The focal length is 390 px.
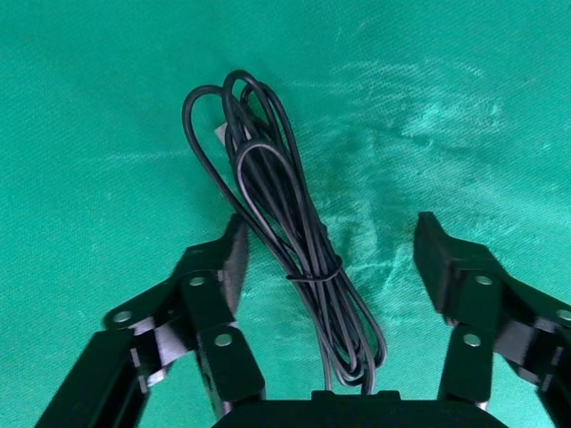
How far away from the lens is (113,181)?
15.8cm

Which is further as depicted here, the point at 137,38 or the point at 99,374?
the point at 137,38

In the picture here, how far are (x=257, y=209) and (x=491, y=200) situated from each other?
0.102 metres

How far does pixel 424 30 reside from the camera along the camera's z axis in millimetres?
144

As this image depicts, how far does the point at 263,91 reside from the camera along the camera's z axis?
14.1cm

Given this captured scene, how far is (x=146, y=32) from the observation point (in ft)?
0.469

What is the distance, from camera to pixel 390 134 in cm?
15.5

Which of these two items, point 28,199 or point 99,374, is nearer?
point 99,374

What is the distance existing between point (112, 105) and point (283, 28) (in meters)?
0.070

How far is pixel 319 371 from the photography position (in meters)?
0.188

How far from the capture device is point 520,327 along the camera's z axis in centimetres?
10.1

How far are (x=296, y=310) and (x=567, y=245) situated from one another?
0.130m

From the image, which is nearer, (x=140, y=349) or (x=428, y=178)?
(x=140, y=349)

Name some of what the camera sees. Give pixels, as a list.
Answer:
- thin tied cable [286,224]

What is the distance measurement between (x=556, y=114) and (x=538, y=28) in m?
0.035

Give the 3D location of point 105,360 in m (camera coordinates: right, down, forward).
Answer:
(-0.039, 0.032, 0.087)

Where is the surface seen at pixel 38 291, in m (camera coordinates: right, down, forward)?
(-0.105, 0.033, 0.172)

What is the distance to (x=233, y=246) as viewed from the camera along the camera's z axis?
0.433 feet
